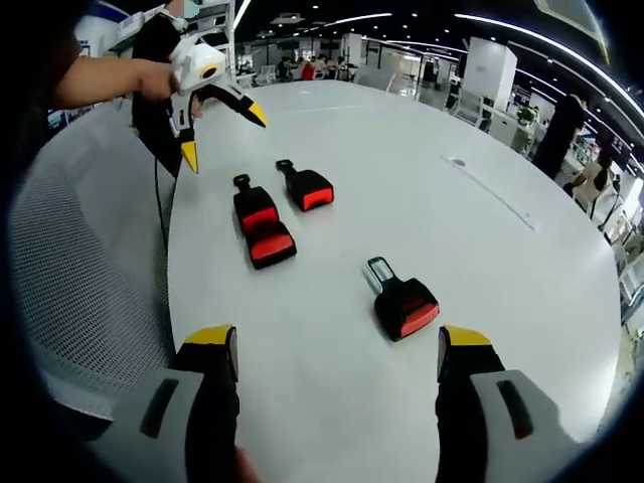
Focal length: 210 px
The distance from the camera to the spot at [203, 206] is 0.30 metres.
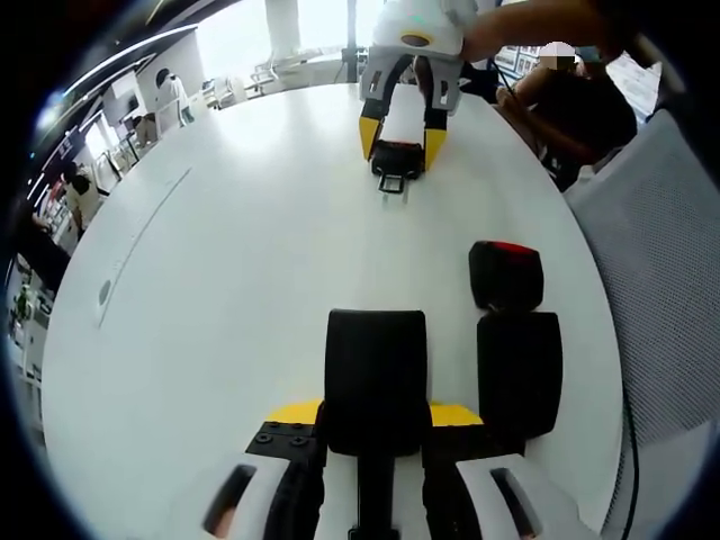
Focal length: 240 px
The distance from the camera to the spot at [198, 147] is 0.31 metres.
